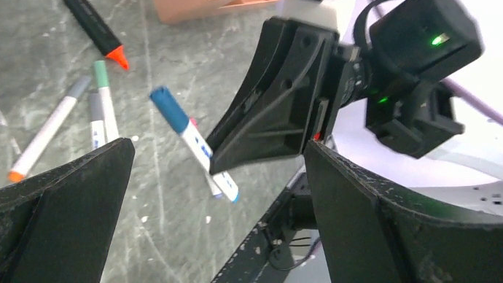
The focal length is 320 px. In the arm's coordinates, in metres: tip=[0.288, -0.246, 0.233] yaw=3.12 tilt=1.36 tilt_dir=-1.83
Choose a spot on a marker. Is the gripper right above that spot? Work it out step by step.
Marker: at (21, 168)
Where the gripper would land: (39, 183)
Gap right in the image: about -0.020 m
Gap up in the image: about 0.010 m
Image right, in the arm's axes = (cos(yaw), sin(yaw)) = (cos(3.12), sin(3.12)) = (-1.000, 0.022)
Image up, in the arm's axes = (-sin(yaw), cos(yaw)) = (-0.022, -1.000)
Move = gap right * image right + gap up * image up = -0.020 * (-1.000, 0.022) + 0.010 * (-0.022, -1.000) = (0.020, -0.010) m
Goal = tip + move = (0.288, -0.246) + (0.020, -0.010) = (0.308, -0.256) m
Distance to move = sqrt(0.020^2 + (-0.010)^2) = 0.022 m
Lined up (within 0.02 m)? 0.022 >= 0.02, so no
